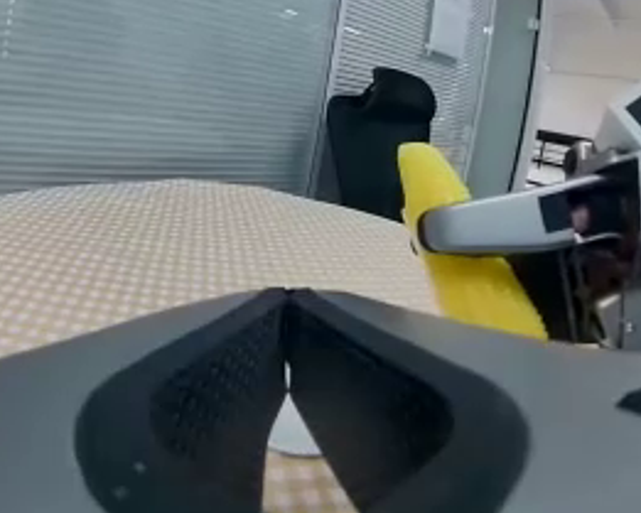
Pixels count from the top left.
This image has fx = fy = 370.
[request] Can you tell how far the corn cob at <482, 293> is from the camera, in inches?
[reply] 7.9 inches
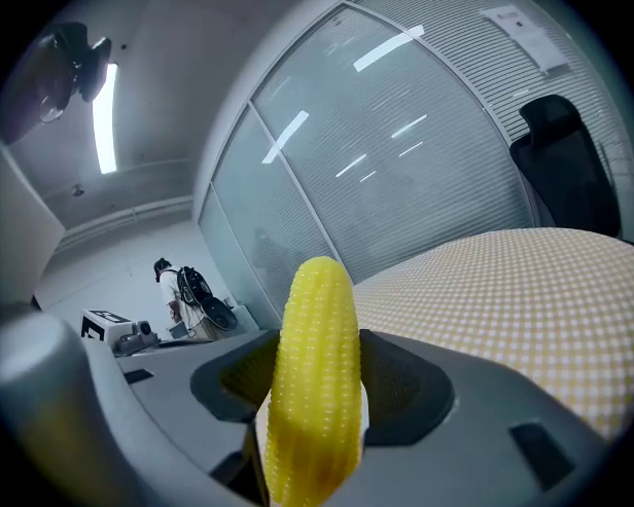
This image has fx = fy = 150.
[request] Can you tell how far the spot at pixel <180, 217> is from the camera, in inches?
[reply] 86.5 inches
